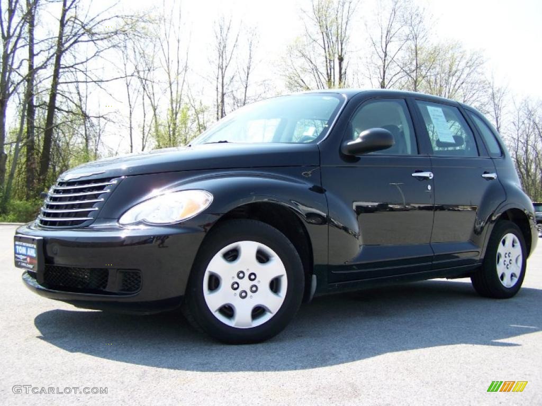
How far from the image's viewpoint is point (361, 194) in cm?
397

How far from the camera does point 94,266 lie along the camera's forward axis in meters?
3.10

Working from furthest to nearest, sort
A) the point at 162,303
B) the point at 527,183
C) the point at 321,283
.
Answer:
1. the point at 527,183
2. the point at 321,283
3. the point at 162,303

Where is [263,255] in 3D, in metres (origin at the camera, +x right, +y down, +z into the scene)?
(-0.05, 0.31, 3.37)

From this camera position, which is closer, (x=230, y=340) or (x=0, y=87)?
(x=230, y=340)

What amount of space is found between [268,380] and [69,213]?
5.23 feet

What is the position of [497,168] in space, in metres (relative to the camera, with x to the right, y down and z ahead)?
(2.13, -0.33, 5.27)

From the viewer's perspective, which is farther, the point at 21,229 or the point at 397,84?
the point at 397,84

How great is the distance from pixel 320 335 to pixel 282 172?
109 centimetres

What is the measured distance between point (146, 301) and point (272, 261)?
0.77 meters

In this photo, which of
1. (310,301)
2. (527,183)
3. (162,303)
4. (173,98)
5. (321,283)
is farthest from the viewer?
(527,183)

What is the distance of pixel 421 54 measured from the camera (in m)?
31.2

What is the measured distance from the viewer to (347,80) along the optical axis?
30484mm

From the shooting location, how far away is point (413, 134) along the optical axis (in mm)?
4598

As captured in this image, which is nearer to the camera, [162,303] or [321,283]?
[162,303]

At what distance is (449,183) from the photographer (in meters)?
4.66

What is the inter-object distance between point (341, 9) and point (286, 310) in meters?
29.9

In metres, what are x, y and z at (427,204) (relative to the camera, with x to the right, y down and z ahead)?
(1.23, 0.01, 4.42)

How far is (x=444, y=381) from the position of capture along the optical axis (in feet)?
9.04

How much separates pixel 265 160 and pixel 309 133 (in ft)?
1.93

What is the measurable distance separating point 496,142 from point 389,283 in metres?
2.27

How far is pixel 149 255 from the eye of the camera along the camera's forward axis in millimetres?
3053

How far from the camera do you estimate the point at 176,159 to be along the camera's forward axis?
3445 mm
